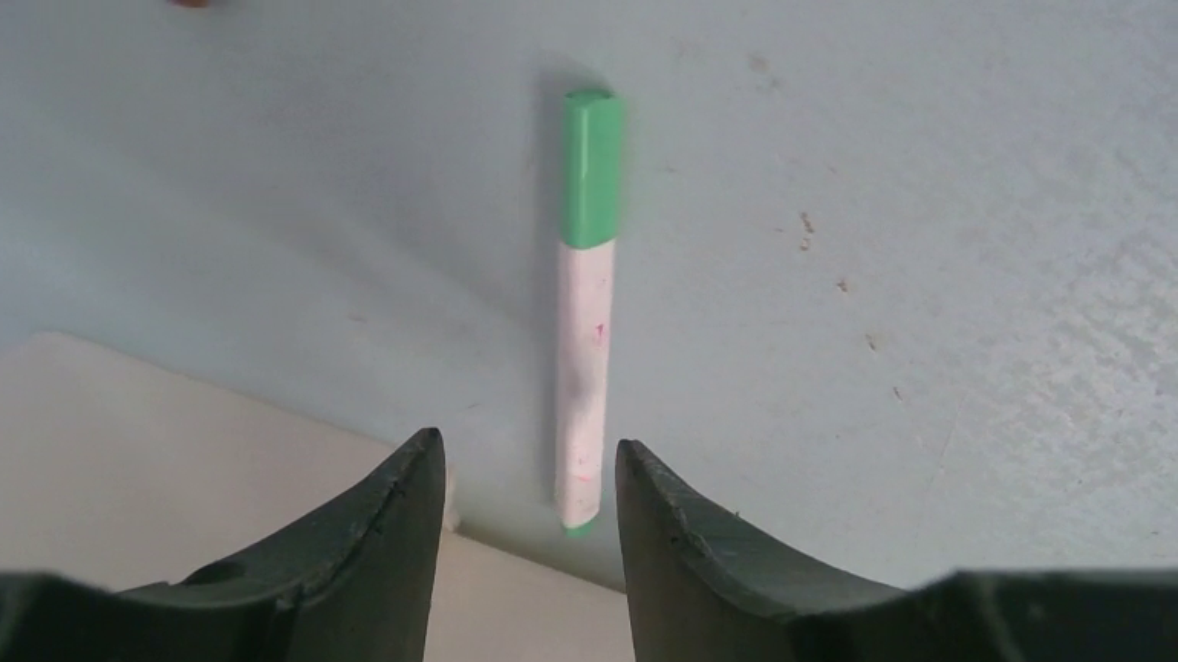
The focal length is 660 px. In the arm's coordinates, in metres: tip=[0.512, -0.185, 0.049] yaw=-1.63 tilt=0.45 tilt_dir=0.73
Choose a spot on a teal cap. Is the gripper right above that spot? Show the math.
Teal cap: at (594, 107)
Where the gripper would land: (558, 387)
Error right in the image ≈ 0.007 m
Error up in the image ≈ 0.070 m
Image right, in the arm's axes = (cos(yaw), sin(yaw)) = (cos(-1.63), sin(-1.63)) = (-0.059, -0.998)
Image up, in the arm's axes = (-sin(yaw), cos(yaw)) = (0.998, -0.059)
Move = error right × image right + error up × image up = 0.007 × (-0.059, -0.998) + 0.070 × (0.998, -0.059) = (0.069, -0.011) m
Target = tip + move = (0.512, -0.185) + (0.069, -0.011) = (0.581, -0.196) m
Length of the move = √(0.069² + (-0.011)²) = 0.070 m
Lined up (within 0.02 m)? 0.070 ≥ 0.02, so no
